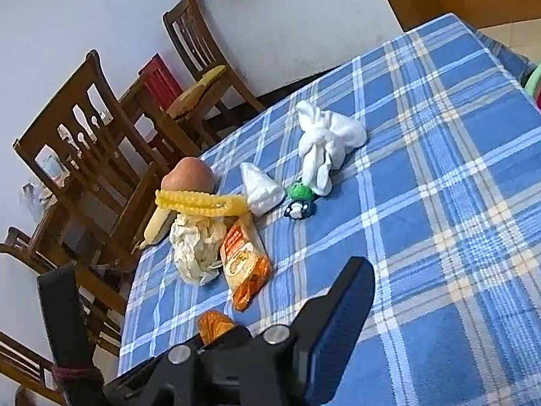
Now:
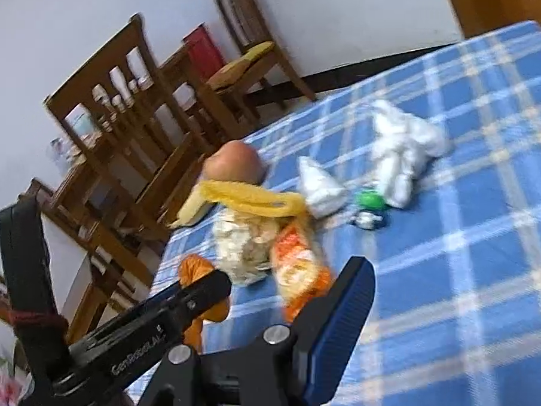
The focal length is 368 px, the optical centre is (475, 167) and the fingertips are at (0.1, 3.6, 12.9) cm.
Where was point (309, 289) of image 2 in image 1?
[250, 276]
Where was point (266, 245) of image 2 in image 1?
[216, 245]
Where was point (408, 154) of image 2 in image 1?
[328, 146]
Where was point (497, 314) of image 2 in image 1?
[403, 277]
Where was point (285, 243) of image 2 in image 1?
[231, 239]
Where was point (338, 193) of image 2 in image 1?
[273, 190]
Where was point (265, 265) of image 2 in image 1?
[217, 263]
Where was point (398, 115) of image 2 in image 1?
[319, 113]
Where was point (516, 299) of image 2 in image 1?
[420, 262]
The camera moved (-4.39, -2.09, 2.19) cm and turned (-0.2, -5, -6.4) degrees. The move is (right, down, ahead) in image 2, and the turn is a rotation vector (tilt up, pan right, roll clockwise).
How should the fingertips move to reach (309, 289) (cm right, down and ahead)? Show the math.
In image 1: (250, 276)
Lens distortion: large, but it mostly cancels out here
Corrected for the turn = (250, 276) rotated by (0.2, 5, 6.4) degrees = (282, 247)
Disparity in y = 247 - 289 = -42 px
Pixels from centre = 247 - 167 = 80 px
Depth = (focal length × move down - pixels from centre × move ahead) / disparity = (368 × (-2.09) - 80 × 2.19) / (-42) = (-769.12 - 175.2) / (-42) = -944.32 / (-42) = 22.5 cm
Right of the camera ≈ -11.4 cm
Down from the camera ≈ 8.4 cm
Offset = (right, down, depth) - fingertips = (-11.4, 8.4, 22.5) - (0.1, 3.6, 12.9) = (-11.5, 4.8, 9.6) cm
If I closed now, would that point be between the fingertips? no
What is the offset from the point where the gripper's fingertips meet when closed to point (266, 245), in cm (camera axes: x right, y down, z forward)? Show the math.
In image 1: (216, 245)
Lens distortion: large, but it mostly cancels out here
Corrected for the turn = (216, 245) rotated by (0.2, 5, 6.4) degrees = (255, 213)
Disparity in y = 213 - 245 = -32 px
Pixels from centre = 213 - 167 = 46 px
Depth = (focal length × move down - pixels from centre × move ahead) / disparity = (368 × (-2.09) - 46 × 2.19) / (-32) = (-769.12 - 100.74) / (-32) = -869.86 / (-32) = 27.2 cm
Right of the camera ≈ -17.8 cm
Down from the camera ≈ 6.6 cm
Offset = (right, down, depth) - fingertips = (-17.8, 6.6, 27.2) - (0.1, 3.6, 12.9) = (-17.9, 3.0, 14.3) cm
If I closed now, would that point be between the fingertips? no
